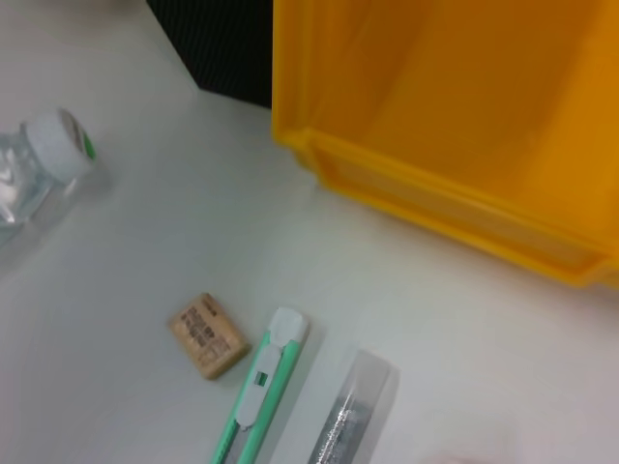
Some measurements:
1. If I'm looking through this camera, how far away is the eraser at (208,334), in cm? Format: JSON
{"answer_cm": 24.6}
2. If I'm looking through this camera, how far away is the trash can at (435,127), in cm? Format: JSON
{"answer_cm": 27.2}
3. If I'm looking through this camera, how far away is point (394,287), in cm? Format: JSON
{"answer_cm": 25.1}
